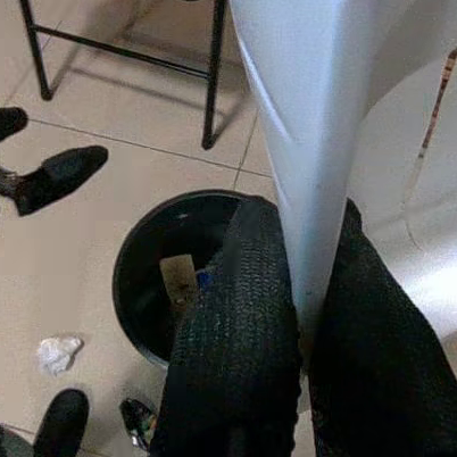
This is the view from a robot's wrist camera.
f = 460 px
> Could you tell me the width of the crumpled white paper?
That'd be about 6.3 cm.
